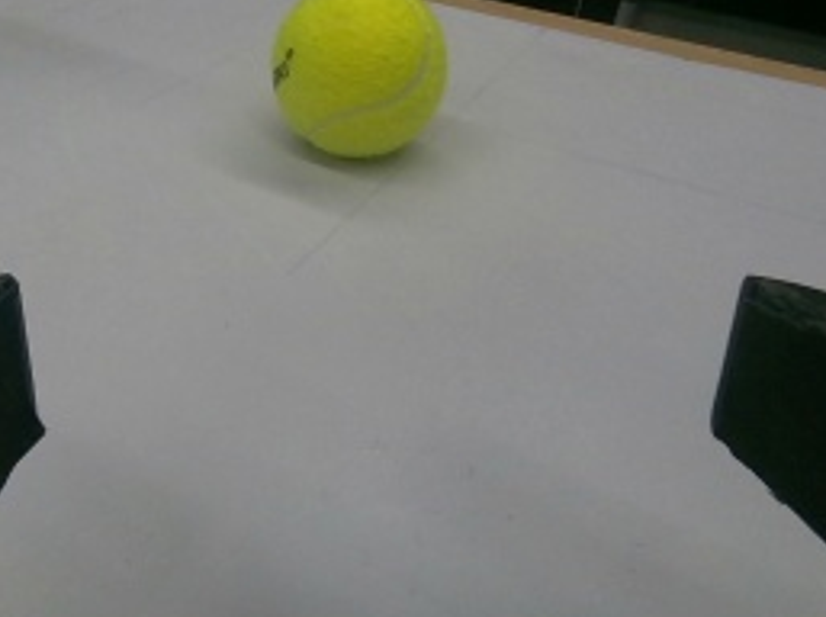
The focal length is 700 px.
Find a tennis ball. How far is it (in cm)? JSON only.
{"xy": [358, 46], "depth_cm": 23.3}
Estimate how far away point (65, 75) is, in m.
0.327
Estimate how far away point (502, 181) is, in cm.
27.0
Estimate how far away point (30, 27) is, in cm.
37.3
